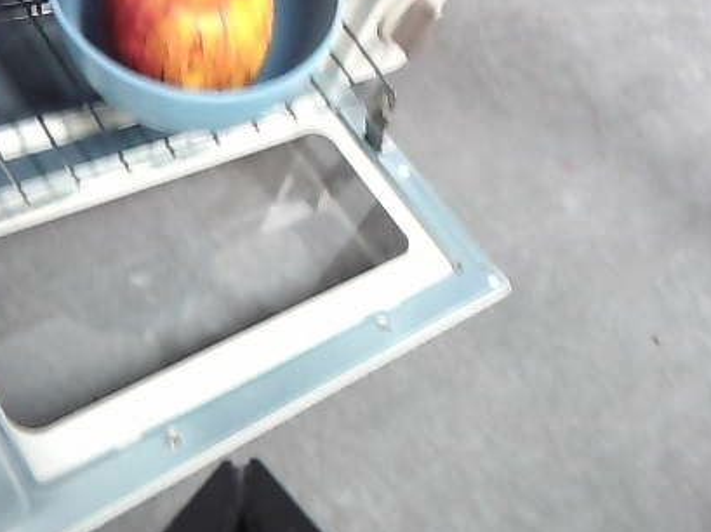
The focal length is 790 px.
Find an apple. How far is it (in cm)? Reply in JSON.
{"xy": [190, 0], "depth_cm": 32.8}
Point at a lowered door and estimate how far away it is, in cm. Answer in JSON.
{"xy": [197, 325], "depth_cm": 39.8}
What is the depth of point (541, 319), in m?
0.473
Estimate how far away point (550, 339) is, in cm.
46.7
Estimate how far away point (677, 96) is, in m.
0.646
